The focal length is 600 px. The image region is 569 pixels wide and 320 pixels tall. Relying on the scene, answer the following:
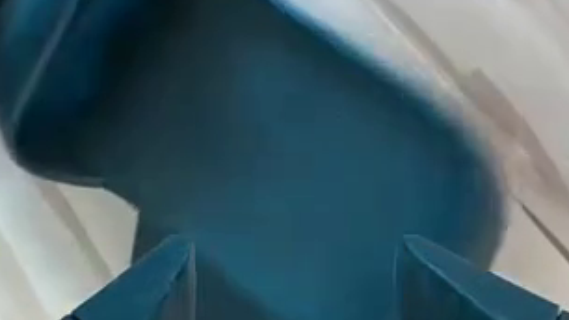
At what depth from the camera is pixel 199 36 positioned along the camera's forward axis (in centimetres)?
26.6

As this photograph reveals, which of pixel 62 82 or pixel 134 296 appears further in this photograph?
pixel 62 82

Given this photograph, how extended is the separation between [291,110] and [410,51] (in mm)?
61

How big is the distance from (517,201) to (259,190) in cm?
10.7

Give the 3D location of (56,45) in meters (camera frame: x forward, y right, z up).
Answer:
(0.253, -0.098, 0.049)

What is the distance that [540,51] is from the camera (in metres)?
0.252

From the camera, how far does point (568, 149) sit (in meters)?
0.246

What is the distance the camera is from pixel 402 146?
0.242 m

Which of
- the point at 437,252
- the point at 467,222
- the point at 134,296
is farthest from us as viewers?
the point at 467,222

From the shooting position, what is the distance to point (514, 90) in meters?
0.254

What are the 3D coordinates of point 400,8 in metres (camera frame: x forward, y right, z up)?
(0.272, 0.051, 0.068)

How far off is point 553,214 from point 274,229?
113 mm

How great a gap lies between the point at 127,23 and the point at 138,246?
0.352ft

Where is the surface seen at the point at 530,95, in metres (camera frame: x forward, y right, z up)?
(0.252, 0.101, 0.026)

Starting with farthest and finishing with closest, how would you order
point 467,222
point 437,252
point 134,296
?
point 467,222, point 437,252, point 134,296

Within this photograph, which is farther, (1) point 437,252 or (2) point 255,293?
(2) point 255,293

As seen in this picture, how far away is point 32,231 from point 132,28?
0.459 ft

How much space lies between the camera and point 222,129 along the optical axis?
0.867 feet

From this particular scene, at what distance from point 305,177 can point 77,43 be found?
0.115 metres

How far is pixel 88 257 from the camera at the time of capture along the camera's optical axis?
319mm

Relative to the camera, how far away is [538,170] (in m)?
0.250

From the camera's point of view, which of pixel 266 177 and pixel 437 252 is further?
pixel 266 177

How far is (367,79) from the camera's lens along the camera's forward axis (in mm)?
247
